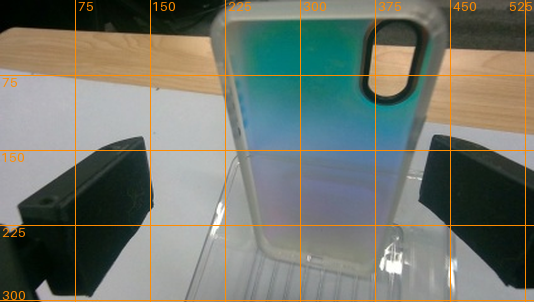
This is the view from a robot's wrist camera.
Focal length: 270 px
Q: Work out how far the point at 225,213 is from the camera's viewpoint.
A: 8.1 inches
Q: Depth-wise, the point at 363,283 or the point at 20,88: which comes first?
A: The point at 363,283
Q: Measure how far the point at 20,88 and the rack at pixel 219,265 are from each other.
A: 13.9 inches
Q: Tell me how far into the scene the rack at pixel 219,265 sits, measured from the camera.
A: 7.4 inches
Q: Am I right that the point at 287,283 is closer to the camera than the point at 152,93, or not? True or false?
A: True
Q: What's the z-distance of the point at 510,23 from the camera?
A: 37.8 inches
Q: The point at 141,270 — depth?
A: 7.8 inches
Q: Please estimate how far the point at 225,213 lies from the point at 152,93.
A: 6.3 inches
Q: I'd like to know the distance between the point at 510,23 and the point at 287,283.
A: 50.1 inches
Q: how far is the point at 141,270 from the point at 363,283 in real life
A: 6.1 inches
